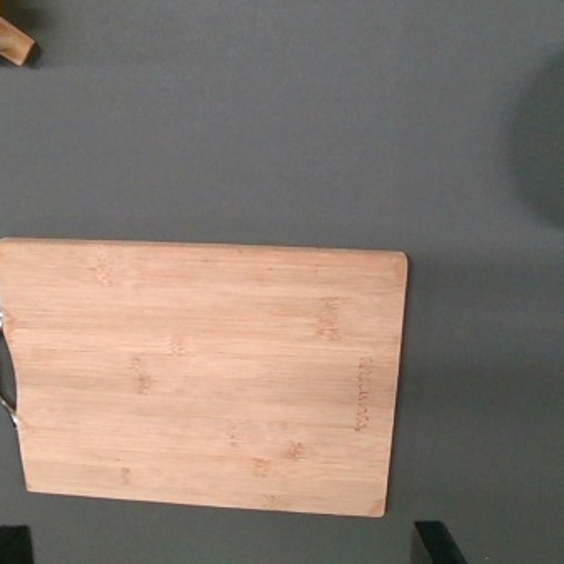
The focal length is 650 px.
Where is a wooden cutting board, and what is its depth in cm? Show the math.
Position in the image: (191, 372)
Opposite edges: (13, 368), (395, 384)
Size in the image = √((395 - 13)² + (384 - 368)²) = 382 px
True size ≈ 32.4 cm
Distance = focal length · true size / size in the image = 650 · 32.4 / 382 = 55.1 cm
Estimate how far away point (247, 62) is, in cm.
46.6
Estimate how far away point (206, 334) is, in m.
0.527
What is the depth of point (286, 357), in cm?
52.7
